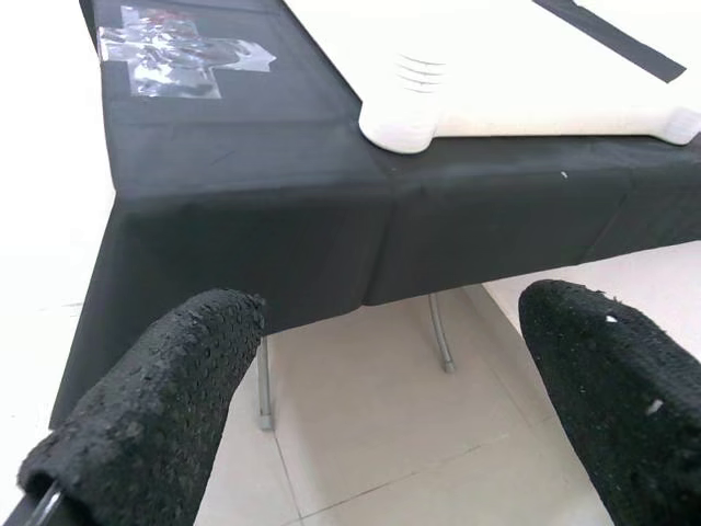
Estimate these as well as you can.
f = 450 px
Looking through the camera, the surface at (325, 201) is about 306 millimetres away.
The camera's distance to the surface at (217, 344) comes out to 79 millimetres.
From where the picture was taken, the surface at (130, 300) is about 281 millimetres away.
Between the surface at (472, 170) and the surface at (243, 338), the one more in the foreground is the surface at (243, 338).
